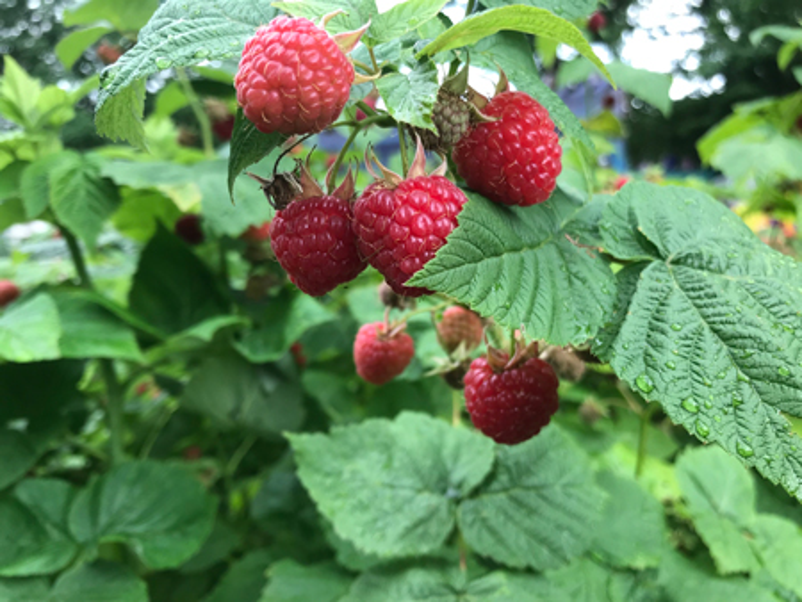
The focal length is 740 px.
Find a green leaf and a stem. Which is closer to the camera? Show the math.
Green leaf: at (524, 269), depth: about 14.2 cm
Stem: at (104, 364), depth: about 30.2 cm
Comparison: 14.2 < 30.2
Closer to the camera: green leaf
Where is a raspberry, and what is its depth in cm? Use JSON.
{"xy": [405, 223], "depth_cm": 12.9}
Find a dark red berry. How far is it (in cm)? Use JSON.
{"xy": [293, 77], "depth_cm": 11.8}
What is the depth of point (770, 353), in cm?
13.3
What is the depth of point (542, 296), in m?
0.141
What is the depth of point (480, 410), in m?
0.164
